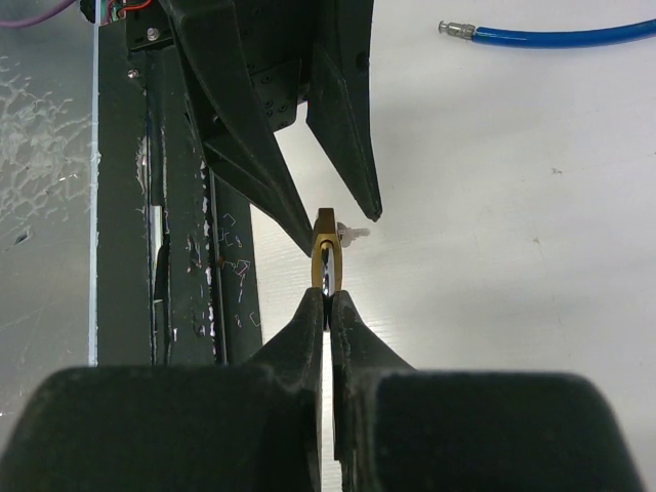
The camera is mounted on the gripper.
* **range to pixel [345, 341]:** 9.4 cm
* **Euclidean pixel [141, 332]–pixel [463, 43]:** 40.0 cm
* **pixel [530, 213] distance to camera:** 32.5 cm
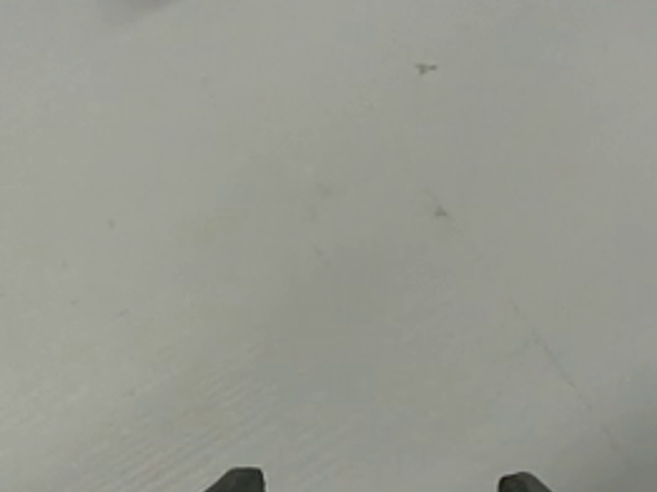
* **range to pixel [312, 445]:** 34.0 cm
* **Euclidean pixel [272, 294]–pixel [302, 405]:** 4.3 cm
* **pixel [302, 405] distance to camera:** 34.5 cm
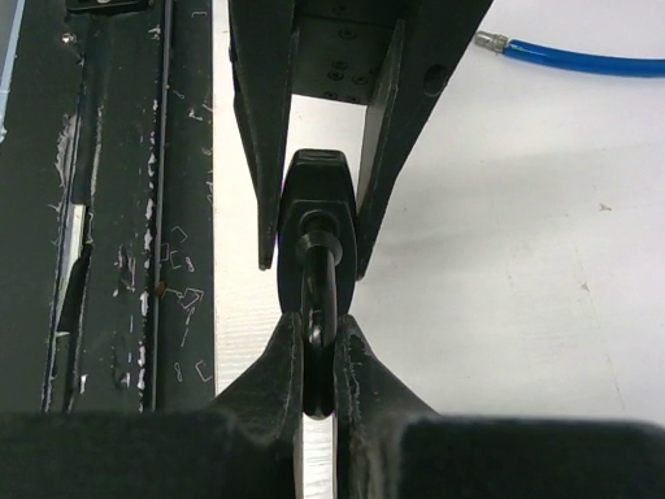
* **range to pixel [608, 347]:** 30.8 cm
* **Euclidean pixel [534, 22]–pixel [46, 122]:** 39.4 cm
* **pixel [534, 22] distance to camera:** 41.4 cm
